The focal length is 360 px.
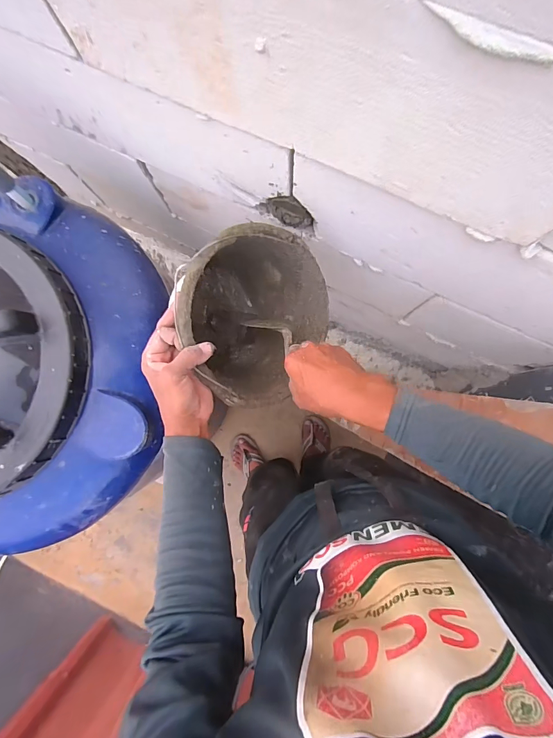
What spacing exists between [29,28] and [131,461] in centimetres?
59.9

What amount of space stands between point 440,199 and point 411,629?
40.6cm

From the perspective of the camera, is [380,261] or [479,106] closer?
[479,106]

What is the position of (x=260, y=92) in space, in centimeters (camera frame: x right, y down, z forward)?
(-1.7, -28.6, 37.5)

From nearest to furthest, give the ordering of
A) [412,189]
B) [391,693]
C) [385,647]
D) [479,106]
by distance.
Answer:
[391,693] → [385,647] → [479,106] → [412,189]

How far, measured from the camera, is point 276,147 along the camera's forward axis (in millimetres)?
446

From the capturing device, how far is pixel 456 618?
9.23 inches

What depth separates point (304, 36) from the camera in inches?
11.78

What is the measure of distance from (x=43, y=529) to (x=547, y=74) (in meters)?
0.79

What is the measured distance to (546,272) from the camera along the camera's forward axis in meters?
0.44

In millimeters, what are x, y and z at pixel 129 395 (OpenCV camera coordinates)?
(-238, 43, 586)

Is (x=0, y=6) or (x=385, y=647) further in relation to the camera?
(x=0, y=6)

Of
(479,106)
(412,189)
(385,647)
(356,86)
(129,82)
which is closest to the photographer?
(385,647)

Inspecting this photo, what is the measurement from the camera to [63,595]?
4.261 feet

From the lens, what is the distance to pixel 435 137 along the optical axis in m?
0.33

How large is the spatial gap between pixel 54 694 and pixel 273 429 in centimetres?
96.0

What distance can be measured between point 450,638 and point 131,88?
2.136ft

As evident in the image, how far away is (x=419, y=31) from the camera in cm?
25.7

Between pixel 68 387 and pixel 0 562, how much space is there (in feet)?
2.76

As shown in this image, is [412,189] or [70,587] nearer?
[412,189]

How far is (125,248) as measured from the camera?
0.63 meters

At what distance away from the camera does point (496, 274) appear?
0.50 meters

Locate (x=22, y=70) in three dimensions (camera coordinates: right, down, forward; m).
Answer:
(-0.380, -0.447, 0.543)
